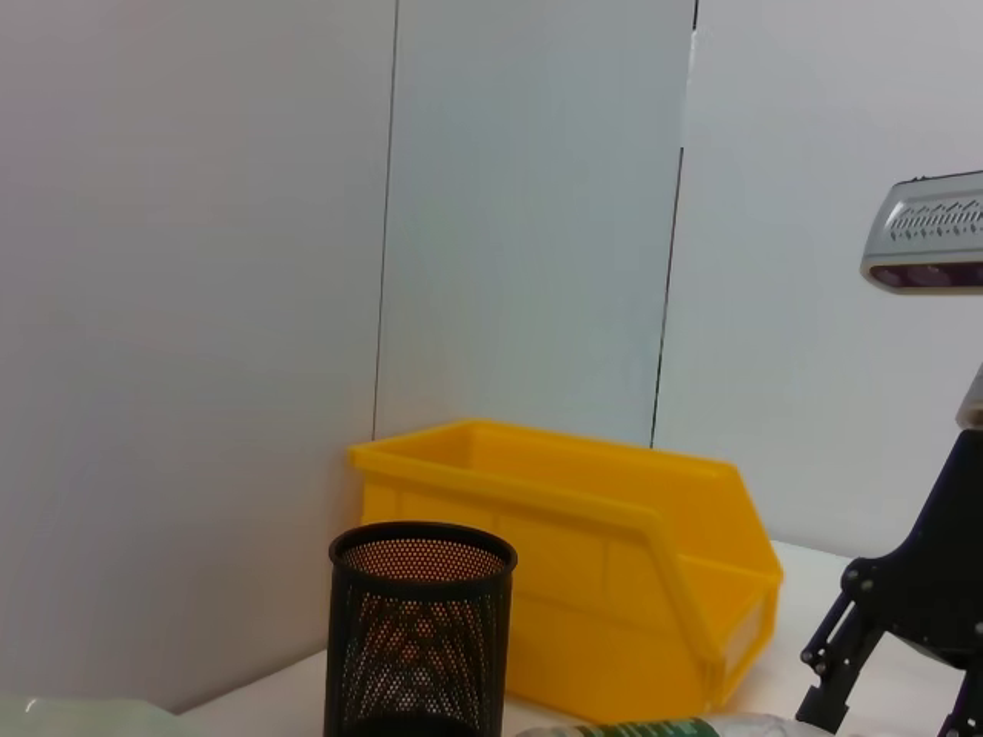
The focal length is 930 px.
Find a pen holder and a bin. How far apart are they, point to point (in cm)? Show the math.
Pen holder: pixel (418, 630), depth: about 37.9 cm
Bin: pixel (615, 570), depth: about 45.6 cm
Gap across the image: about 9.1 cm
Depth gap = 45.6 - 37.9 = 7.7 cm
Straight-line distance = sqrt(gap across the image^2 + depth gap^2) = sqrt(9.1^2 + 7.7^2) = 11.9 cm
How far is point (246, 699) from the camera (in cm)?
48.4
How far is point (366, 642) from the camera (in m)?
0.386
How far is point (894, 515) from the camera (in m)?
0.797
